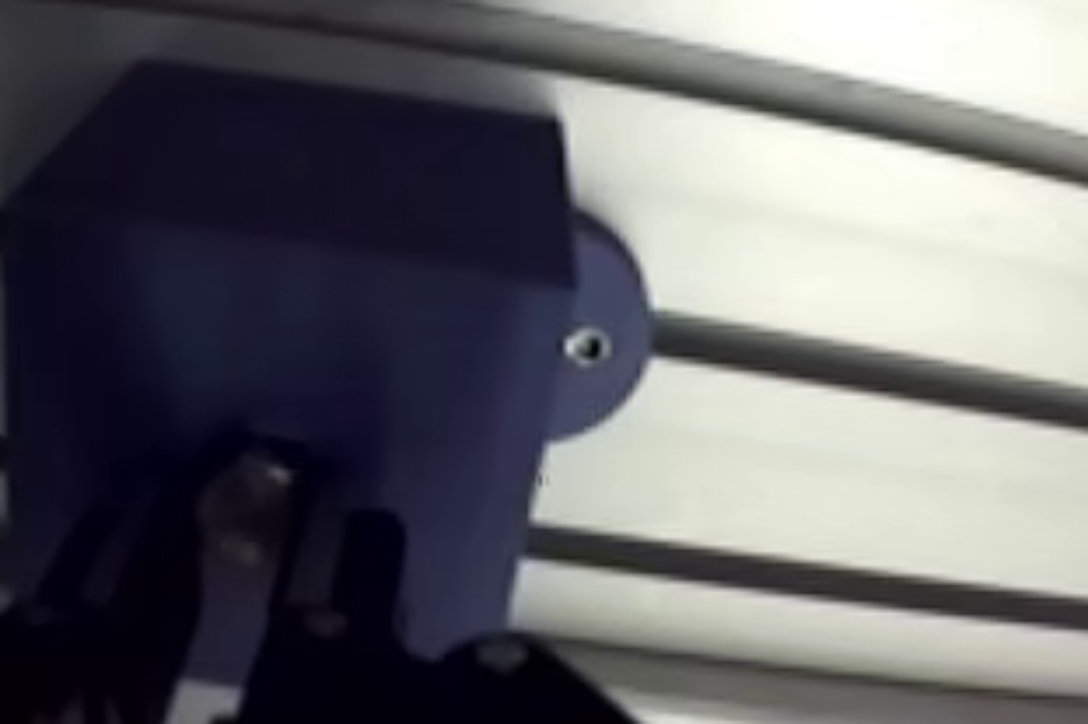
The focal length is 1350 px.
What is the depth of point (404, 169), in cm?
19.7
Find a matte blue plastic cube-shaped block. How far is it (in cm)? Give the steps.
Position in the image: (292, 243)
Opposite edges: (3, 316), (551, 394)
Apparent size = sqrt((551 - 3)**2 + (394 - 316)**2) = 554 px
Real size ~ 7.4 cm
Depth = focal length * real size / apparent size = 1350 * 7.4 / 554 = 18.0 cm
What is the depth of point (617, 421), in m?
0.257
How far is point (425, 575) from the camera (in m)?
0.190
